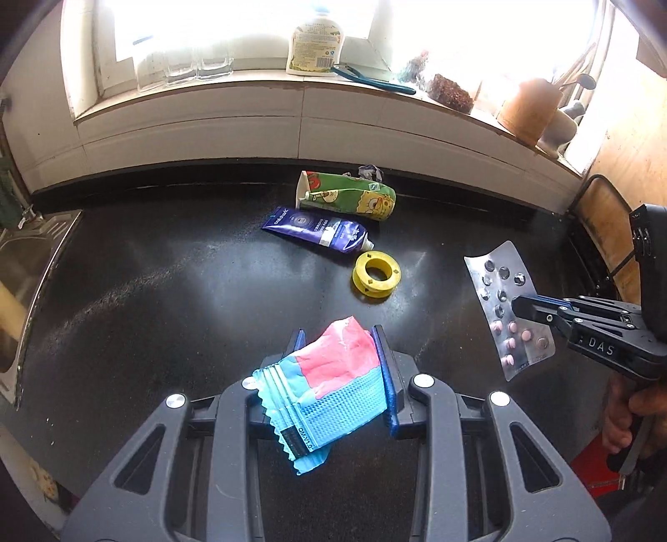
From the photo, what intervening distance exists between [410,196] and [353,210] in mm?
153

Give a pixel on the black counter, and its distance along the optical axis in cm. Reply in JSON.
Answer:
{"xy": [167, 292], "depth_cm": 25.6}

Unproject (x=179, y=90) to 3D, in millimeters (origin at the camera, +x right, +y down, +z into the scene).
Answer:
(-227, -264, 251)

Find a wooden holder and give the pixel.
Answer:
(530, 109)

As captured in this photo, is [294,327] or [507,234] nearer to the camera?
[294,327]

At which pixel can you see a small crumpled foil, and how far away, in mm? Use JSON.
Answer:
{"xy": [371, 172], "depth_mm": 373}

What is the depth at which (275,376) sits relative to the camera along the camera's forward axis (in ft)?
0.258

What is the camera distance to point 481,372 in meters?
0.256

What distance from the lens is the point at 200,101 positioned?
0.903 ft

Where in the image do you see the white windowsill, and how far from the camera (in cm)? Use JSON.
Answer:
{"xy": [267, 76], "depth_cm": 28.2}

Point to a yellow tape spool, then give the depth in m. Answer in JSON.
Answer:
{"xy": [375, 275], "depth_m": 0.315}

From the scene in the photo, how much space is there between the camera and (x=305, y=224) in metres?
0.331

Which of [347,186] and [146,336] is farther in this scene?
[347,186]

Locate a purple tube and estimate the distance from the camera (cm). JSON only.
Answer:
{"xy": [321, 234], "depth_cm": 32.3}

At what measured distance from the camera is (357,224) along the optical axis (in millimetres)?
330

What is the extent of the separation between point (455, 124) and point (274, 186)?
0.314 meters

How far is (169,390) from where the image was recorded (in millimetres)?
194

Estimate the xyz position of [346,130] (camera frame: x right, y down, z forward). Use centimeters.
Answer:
(1.7, -21.2, 34.5)

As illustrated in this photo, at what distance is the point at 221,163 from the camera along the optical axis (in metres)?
0.356

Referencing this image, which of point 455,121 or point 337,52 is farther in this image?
point 455,121

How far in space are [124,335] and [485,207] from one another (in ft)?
2.090

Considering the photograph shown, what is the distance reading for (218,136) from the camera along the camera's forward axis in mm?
329

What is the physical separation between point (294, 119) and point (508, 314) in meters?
0.362
